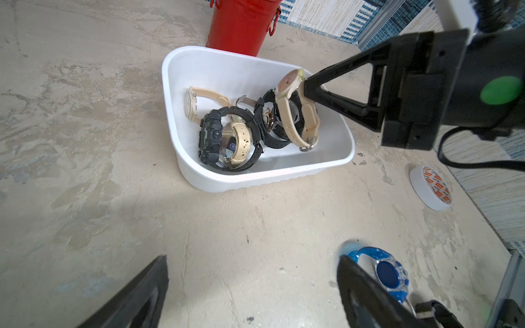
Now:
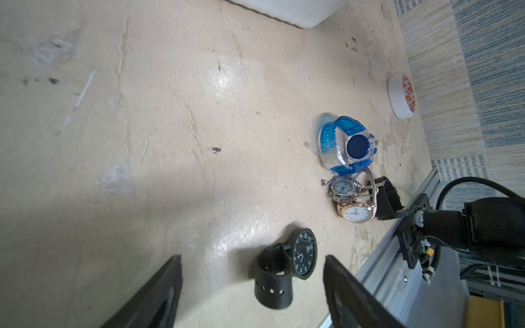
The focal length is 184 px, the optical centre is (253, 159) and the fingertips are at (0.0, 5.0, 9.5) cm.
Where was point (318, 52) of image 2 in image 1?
[328, 184]
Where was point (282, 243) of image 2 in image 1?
out of view
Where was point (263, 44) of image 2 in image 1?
[279, 202]
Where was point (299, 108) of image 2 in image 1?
[319, 247]
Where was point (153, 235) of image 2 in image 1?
out of view
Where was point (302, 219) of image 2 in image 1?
out of view
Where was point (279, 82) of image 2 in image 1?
[296, 231]
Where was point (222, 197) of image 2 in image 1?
out of view
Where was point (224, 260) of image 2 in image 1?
out of view
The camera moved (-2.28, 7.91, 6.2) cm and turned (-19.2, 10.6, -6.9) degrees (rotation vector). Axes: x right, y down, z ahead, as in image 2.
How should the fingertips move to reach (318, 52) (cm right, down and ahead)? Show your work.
Same point in image 1: (328, 184)
Lens distortion: small, but non-square pixels can throw off triangulation
Depth by eye ≈ 24.1 cm
Right of the camera ≈ 8.5 cm
Down from the camera ≈ -13.1 cm
From the fingertips = (right, down, depth) − fingertips = (8.5, -13.1, 24.1) − (0.0, 5.0, 9.5) = (8.5, -18.1, 14.6) cm
Between the fingers? no
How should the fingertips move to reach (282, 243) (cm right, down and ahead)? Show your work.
Same point in image 1: out of view, so can't triangulate
Depth by eye ≈ 15.6 cm
Right of the camera ≈ 2.4 cm
Down from the camera ≈ 6.7 cm
From the fingertips = (right, down, depth) − fingertips = (2.4, 6.7, 15.6) − (0.0, 5.0, 9.5) = (2.4, 1.7, 6.1) cm
Between the fingers? no
